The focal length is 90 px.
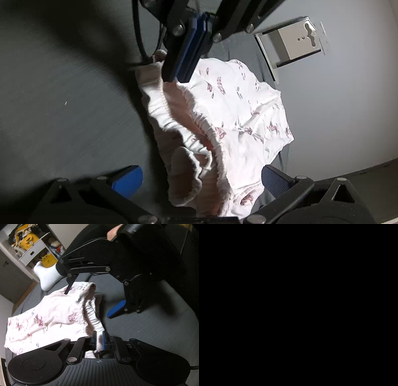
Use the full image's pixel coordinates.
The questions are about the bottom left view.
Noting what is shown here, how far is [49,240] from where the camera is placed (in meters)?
1.19

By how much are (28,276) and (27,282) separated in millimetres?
159

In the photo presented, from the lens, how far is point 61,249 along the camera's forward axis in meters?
1.40

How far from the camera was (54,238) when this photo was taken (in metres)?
1.21

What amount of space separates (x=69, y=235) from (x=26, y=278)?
136.0 cm

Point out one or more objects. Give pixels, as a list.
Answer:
- dark grey bed cover (155, 329)
- pink floral shorts (49, 316)

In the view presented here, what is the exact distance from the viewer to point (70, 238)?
1255 millimetres

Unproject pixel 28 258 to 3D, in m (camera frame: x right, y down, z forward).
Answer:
(-1.246, -0.933, 1.102)

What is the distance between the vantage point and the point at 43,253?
1289 millimetres

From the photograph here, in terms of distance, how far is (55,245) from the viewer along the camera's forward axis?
1333mm

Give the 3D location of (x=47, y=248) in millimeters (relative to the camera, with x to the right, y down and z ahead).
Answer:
(-936, -1134, 1218)

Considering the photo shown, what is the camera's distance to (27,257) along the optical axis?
1.09m

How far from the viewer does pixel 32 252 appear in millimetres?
1076
